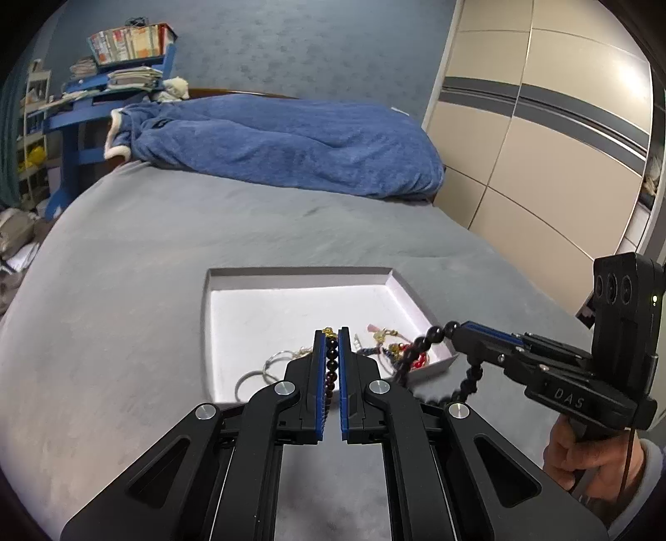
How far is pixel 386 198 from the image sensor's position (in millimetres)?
1001

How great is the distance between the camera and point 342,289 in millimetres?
400

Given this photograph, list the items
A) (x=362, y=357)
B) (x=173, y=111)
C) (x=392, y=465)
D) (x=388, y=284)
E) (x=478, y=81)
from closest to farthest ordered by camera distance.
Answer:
(x=392, y=465) < (x=362, y=357) < (x=388, y=284) < (x=173, y=111) < (x=478, y=81)

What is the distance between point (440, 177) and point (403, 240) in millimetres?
543

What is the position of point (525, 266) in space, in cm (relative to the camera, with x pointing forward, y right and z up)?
(109.9, 103.8, 4.5)

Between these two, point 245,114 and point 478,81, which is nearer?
point 245,114

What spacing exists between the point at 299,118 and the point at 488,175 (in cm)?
115.4

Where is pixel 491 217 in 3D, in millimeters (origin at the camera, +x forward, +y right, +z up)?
(1300, 948, 345)

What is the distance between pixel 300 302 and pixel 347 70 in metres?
1.748

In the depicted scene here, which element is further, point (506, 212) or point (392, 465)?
point (506, 212)

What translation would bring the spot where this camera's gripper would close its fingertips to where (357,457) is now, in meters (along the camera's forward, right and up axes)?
(0.061, 0.023, -0.134)

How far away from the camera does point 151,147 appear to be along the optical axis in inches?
25.19

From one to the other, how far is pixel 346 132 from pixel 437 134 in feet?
3.710

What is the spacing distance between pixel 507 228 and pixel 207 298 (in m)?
1.492

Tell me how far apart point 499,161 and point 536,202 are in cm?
36.2

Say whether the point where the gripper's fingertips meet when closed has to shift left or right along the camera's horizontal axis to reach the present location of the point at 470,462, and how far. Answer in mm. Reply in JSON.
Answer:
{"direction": "right", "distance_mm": 34}

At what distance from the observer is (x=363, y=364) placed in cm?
9.4

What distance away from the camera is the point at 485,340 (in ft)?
0.491

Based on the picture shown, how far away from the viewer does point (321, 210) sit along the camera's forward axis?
2.261ft

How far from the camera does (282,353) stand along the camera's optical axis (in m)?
0.274

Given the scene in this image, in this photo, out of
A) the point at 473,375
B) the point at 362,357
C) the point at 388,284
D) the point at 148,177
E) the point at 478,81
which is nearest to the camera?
the point at 362,357

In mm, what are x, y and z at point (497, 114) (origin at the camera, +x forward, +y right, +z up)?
(1121, 1031, 1008)

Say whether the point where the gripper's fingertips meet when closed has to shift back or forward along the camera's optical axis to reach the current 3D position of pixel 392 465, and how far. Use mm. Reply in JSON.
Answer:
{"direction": "back", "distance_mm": 78}

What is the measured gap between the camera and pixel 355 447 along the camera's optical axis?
0.200m

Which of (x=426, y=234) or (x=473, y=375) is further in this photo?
(x=426, y=234)

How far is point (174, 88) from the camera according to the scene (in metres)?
0.956

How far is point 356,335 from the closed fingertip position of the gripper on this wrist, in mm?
201
